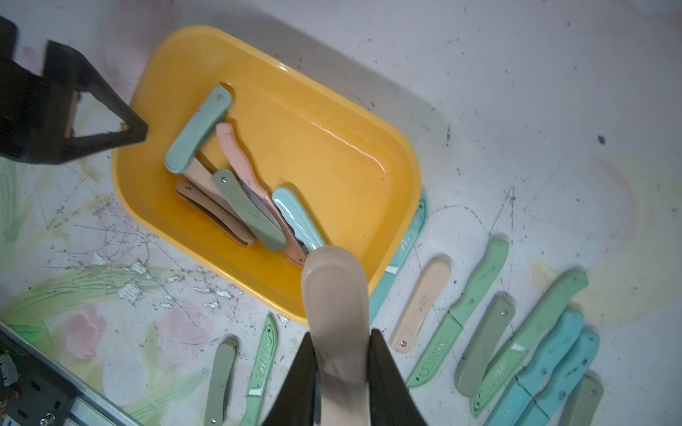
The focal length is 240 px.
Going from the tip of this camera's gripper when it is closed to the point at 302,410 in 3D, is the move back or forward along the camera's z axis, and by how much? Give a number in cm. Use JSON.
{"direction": "back", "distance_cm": 3.4}

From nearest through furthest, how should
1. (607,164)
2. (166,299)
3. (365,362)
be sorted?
1. (365,362)
2. (607,164)
3. (166,299)

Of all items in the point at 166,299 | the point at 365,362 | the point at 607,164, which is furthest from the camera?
the point at 166,299

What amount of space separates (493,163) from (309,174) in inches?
7.22

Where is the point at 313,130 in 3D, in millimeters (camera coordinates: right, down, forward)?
(-24, -76, 247)

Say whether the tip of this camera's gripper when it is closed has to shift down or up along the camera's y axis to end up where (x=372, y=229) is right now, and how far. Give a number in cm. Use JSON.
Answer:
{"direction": "up", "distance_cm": 3.2}

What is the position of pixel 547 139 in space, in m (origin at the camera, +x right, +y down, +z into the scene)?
(0.202, -0.063, 0.229)

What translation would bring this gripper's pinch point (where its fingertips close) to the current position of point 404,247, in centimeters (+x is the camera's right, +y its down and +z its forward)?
(6.7, -1.6, 14.7)

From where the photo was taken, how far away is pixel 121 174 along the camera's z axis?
0.667ft

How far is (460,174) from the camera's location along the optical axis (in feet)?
0.78

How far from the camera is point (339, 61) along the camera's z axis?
0.24 meters

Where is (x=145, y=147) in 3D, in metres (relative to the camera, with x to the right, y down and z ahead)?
(-0.177, -0.054, 0.220)

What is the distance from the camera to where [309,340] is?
0.09m

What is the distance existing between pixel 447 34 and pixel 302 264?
257mm

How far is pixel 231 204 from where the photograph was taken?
239 millimetres

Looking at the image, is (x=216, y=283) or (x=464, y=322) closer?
(x=464, y=322)

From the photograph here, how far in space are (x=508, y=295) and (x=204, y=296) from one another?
0.32 metres

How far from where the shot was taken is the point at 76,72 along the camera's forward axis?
14.2 cm

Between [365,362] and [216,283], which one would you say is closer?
[365,362]

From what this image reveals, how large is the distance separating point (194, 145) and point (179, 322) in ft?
0.62

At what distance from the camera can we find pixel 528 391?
23.5 centimetres

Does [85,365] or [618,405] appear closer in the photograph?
[618,405]

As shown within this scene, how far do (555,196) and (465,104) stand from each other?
120 mm

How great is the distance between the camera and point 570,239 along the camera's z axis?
23.1 centimetres

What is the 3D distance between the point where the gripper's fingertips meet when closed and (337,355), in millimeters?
15

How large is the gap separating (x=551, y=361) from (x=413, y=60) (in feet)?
0.99

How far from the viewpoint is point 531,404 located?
0.24 metres
